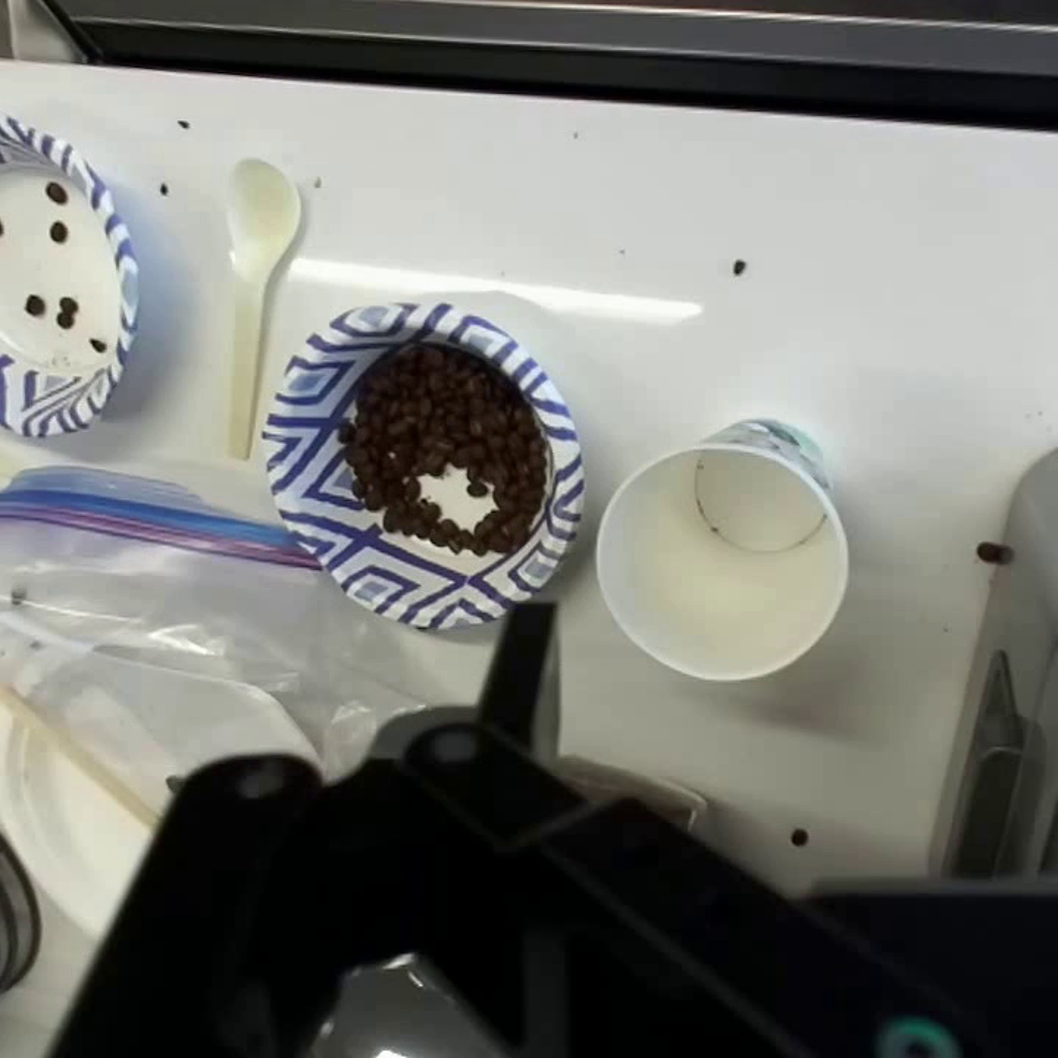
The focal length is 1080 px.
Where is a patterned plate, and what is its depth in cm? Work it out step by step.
Location: (422, 585)
Opposite edges: (310, 337), (542, 584)
Size in the image = sqrt((542 - 310)^2 + (584 - 337)^2) = 339 px
Actual size ≈ 15.0 cm
Distance = focal length * actual size / size in the image = 1080 * 15.0 / 339 = 47.8 cm
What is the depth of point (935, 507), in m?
0.47
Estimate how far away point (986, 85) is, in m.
0.48
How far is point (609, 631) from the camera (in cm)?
52.2
